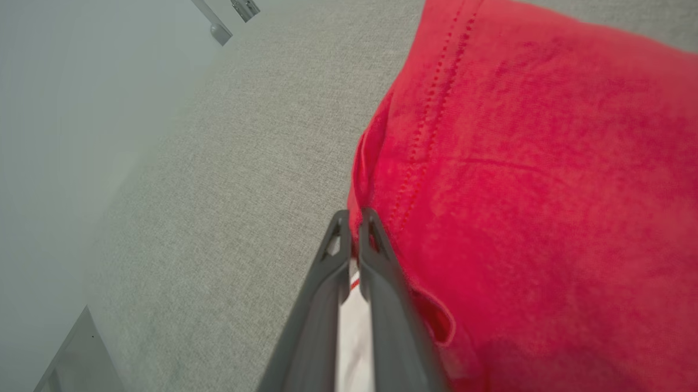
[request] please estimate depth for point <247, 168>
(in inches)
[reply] Around 10.3 inches.
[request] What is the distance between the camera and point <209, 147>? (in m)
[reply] It's roughly 0.308 meters from the lens.
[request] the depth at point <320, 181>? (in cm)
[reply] About 21.4 centimeters.
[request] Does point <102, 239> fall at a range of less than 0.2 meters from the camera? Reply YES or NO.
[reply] NO
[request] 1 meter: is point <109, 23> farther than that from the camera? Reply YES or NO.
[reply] NO
